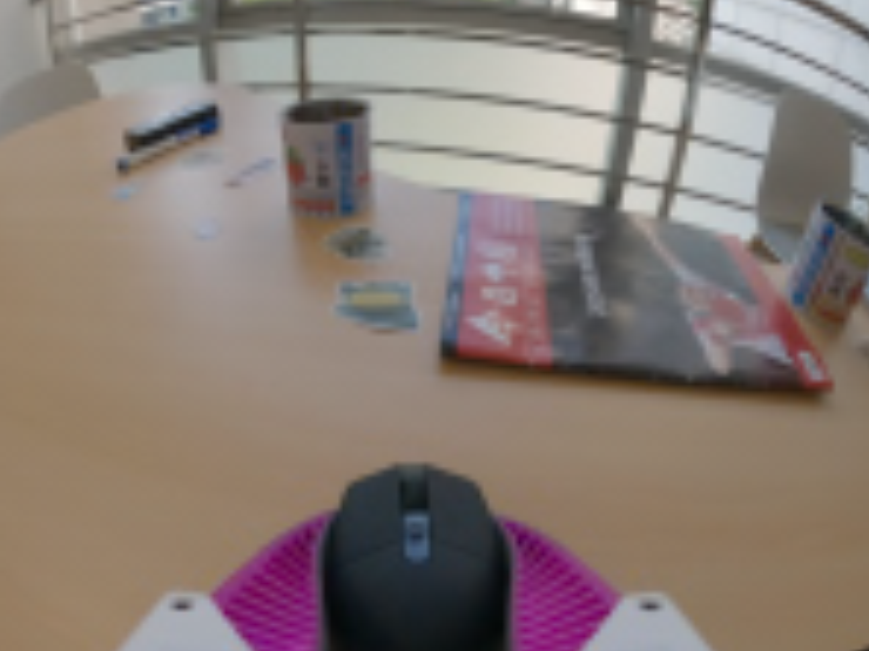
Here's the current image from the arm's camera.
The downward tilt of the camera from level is 41°.
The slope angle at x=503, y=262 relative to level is 2°.
